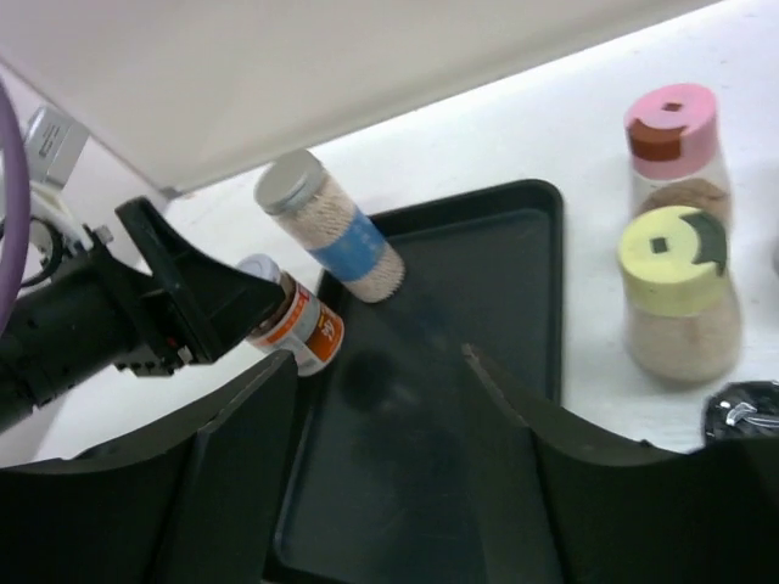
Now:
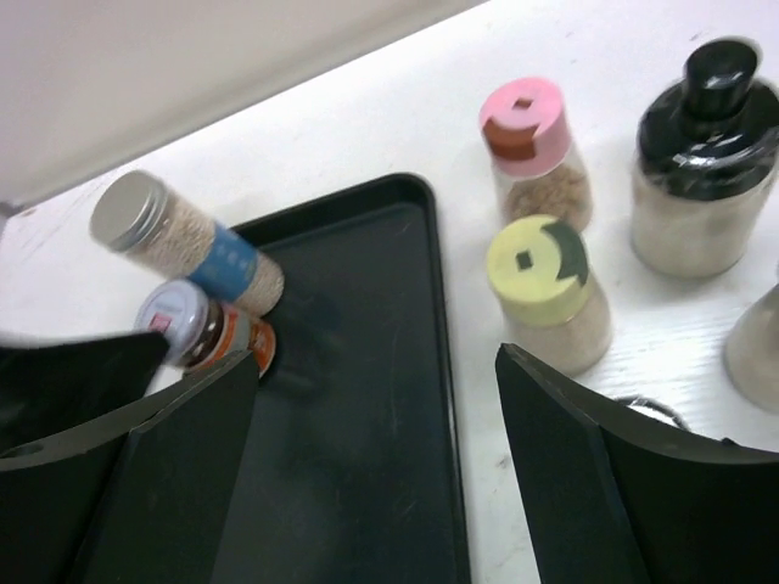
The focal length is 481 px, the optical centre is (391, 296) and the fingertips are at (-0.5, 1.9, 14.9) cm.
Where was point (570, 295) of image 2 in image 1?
[705, 283]
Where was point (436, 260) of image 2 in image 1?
[557, 263]
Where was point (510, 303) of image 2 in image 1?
[639, 284]
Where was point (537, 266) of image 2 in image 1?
[673, 251]
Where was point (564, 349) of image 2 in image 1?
[686, 351]
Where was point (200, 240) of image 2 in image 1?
[341, 216]
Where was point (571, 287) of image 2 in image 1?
[708, 273]
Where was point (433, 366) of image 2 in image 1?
[542, 361]
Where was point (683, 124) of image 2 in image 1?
out of view
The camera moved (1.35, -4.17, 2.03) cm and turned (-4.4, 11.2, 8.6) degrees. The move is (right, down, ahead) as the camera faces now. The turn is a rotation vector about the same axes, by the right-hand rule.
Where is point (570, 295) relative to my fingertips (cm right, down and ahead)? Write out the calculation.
In image 1: (705, 283)
Lens distortion: small
With the camera's turn undone = (705, 283) rotated by (4.4, -11.2, -8.6) degrees = (579, 213)
Disparity in y = 213 - 295 = -82 px
Pixels from centre = 213 - 296 = -83 px
Depth = (focal length · move down - pixels from centre · move ahead) / disparity = (481 · (-4.17) - (-83) · 2.03) / (-82) = (-2005.77 - (-168.49)) / (-82) = -1837.28 / (-82) = 22.4 cm
Right of the camera = (x - centre x) · depth / focal length = (570 - 391) · 22.4 / 481 = 8.3 cm
Down from the camera = (y - centre y) · depth / focal length = (295 - 296) · 22.4 / 481 = 0.0 cm
Offset = (right, down, depth) - fingertips = (8.3, 0.0, 22.4) - (-0.5, 1.9, 14.9) = (8.8, -1.9, 7.5) cm
Between the fingers? no
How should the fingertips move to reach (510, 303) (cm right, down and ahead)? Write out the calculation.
In image 1: (639, 284)
Lens distortion: small
With the camera's turn undone = (639, 284) rotated by (4.4, -11.2, -8.6) degrees = (524, 221)
Disparity in y = 221 - 303 = -82 px
Pixels from centre = 221 - 296 = -75 px
Depth = (focal length · move down - pixels from centre · move ahead) / disparity = (481 · (-4.17) - (-75) · 2.03) / (-82) = (-2005.77 - (-152.25)) / (-82) = -1853.52 / (-82) = 22.6 cm
Right of the camera = (x - centre x) · depth / focal length = (510 - 391) · 22.6 / 481 = 5.6 cm
Down from the camera = (y - centre y) · depth / focal length = (303 - 296) · 22.6 / 481 = 0.3 cm
Offset = (right, down, depth) - fingertips = (5.6, 0.3, 22.6) - (-0.5, 1.9, 14.9) = (6.1, -1.6, 7.7) cm
Between the fingers? no
